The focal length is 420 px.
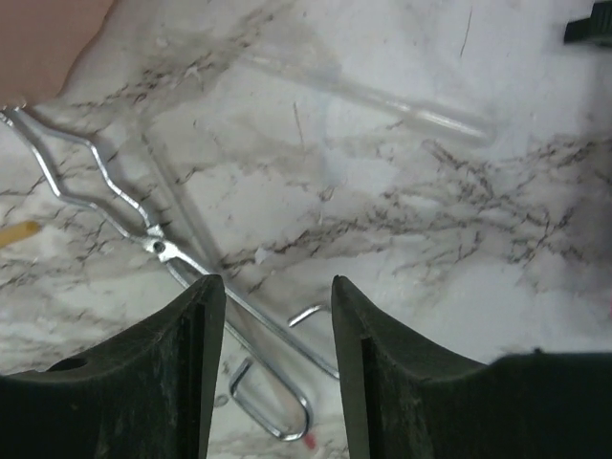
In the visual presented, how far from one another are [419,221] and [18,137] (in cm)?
19.7

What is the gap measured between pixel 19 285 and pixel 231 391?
12.4 cm

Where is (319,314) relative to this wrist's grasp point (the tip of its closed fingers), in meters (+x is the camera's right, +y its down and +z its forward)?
(0.017, 0.023, 0.061)

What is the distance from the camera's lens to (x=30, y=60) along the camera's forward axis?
174mm

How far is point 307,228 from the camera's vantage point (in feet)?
0.661

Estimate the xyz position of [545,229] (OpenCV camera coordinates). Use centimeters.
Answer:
(11.4, 0.0, 20.0)

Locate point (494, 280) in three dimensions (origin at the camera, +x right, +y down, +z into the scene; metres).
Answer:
(0.092, 0.025, 0.206)

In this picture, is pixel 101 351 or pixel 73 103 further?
pixel 73 103

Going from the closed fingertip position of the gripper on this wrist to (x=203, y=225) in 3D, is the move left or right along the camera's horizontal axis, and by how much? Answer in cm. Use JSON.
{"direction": "left", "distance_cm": 4.0}

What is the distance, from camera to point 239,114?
19.1 centimetres

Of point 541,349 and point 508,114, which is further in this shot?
point 541,349

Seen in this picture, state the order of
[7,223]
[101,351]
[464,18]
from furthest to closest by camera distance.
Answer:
1. [7,223]
2. [464,18]
3. [101,351]

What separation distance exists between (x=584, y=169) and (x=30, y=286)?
0.915 feet

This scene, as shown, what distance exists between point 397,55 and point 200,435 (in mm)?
168

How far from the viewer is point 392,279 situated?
0.206 metres

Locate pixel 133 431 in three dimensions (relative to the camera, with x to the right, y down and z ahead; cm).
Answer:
(-2.8, 3.3, 6.6)

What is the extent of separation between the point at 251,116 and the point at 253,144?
0.013 m

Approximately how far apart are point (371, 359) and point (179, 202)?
146mm

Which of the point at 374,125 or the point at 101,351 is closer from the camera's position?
the point at 101,351

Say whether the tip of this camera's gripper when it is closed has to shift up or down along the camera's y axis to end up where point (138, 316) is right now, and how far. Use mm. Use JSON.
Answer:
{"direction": "down", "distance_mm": 25}

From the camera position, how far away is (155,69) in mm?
188

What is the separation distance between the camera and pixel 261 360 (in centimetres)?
21.5

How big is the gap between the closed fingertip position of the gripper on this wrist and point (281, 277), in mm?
58

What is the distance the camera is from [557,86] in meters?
0.187

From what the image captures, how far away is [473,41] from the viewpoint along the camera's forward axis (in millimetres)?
184

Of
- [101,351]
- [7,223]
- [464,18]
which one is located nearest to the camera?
[101,351]

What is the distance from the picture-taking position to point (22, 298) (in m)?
0.211
